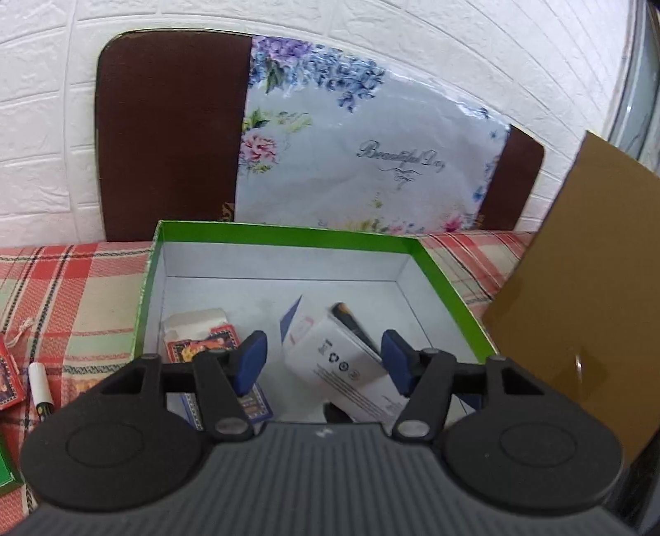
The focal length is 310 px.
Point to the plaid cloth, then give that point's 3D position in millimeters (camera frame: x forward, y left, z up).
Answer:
(74,288), at (235, 248, -23)

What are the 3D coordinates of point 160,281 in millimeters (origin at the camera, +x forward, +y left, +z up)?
(241, 139, -14)

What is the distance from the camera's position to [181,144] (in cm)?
28.0

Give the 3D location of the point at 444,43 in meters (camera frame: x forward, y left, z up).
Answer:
(0.324, -0.174, 0.314)

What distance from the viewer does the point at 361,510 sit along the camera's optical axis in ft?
0.125

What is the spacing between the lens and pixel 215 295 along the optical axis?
277mm

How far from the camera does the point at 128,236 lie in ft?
1.030

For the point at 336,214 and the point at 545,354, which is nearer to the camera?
the point at 545,354

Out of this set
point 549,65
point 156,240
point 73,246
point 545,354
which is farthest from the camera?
point 549,65

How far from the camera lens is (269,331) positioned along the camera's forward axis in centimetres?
26.3

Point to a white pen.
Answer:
(39, 384)

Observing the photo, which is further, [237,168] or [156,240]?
[237,168]

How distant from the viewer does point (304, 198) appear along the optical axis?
38.1 cm

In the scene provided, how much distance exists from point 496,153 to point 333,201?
0.331 metres

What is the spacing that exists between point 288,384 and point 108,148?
0.292m

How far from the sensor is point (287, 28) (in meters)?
0.257

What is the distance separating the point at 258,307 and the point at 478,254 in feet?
1.287

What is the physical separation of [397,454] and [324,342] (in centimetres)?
8.2

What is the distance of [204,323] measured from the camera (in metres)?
0.231
